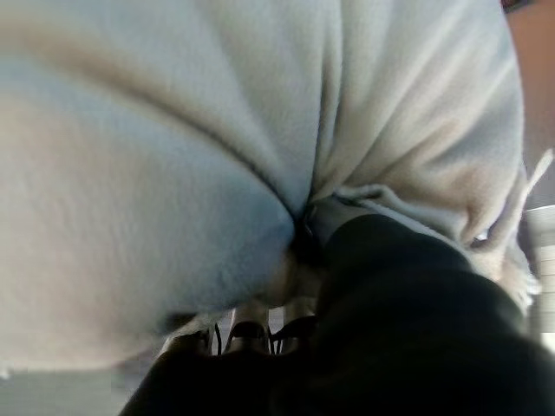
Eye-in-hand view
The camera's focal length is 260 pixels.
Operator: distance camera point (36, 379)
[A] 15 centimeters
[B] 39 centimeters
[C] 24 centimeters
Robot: B
